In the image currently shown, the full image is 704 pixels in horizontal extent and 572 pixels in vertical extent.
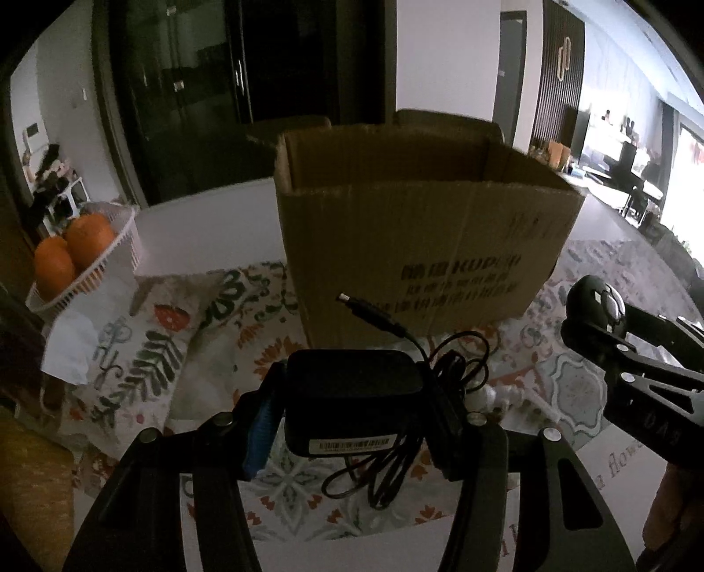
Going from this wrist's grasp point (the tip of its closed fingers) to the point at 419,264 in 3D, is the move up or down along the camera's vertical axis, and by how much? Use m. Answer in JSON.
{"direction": "up", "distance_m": 0.057}

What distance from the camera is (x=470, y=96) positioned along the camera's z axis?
1047mm

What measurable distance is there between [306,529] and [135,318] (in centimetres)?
21.5

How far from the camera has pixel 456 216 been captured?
14.2 cm

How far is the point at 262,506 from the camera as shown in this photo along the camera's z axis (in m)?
0.145

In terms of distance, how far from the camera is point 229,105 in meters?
1.029

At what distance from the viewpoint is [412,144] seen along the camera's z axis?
0.783ft

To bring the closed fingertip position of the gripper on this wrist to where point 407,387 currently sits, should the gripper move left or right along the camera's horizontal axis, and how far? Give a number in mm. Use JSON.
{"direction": "right", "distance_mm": 21}

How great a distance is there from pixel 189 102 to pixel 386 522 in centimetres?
167.5

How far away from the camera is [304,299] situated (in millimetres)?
174

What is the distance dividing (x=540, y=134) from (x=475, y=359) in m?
2.981

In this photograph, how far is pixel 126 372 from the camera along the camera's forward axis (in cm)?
15.3

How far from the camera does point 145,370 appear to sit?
167 millimetres

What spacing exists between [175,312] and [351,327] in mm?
161

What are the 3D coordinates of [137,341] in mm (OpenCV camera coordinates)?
(-176, 35, 173)

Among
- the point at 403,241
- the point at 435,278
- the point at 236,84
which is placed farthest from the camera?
the point at 236,84

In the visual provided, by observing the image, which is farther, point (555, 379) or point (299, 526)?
point (555, 379)

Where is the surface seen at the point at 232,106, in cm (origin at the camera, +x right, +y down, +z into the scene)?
(-60.3, -99.4, 103.5)

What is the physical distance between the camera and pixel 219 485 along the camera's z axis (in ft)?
0.155

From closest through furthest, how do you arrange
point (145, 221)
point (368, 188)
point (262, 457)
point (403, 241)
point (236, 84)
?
point (262, 457)
point (368, 188)
point (403, 241)
point (145, 221)
point (236, 84)

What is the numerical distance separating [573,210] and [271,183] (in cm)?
50.4

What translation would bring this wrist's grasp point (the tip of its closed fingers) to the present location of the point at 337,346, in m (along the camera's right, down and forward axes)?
(-0.010, 0.004, 0.092)

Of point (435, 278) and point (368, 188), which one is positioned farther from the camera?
point (435, 278)

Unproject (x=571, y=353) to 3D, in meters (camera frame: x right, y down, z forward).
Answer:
(0.243, 0.059, 0.217)

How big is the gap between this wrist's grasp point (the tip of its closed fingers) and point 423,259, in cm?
8.3

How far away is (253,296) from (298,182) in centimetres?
13.1

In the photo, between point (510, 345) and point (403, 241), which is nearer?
point (403, 241)
